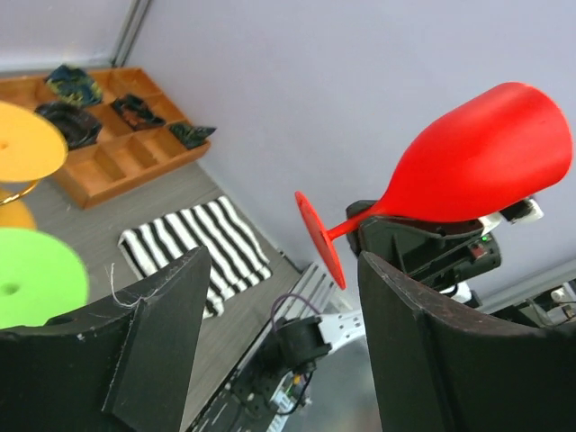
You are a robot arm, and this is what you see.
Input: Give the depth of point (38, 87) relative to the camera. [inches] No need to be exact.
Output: 26 inches
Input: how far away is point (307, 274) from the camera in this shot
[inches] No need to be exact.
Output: 34 inches
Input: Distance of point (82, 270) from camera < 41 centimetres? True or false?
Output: True
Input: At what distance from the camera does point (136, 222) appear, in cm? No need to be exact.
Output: 66 centimetres
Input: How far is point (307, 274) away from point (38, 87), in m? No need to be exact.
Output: 0.68 metres
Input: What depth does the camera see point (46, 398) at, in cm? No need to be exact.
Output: 5 centimetres
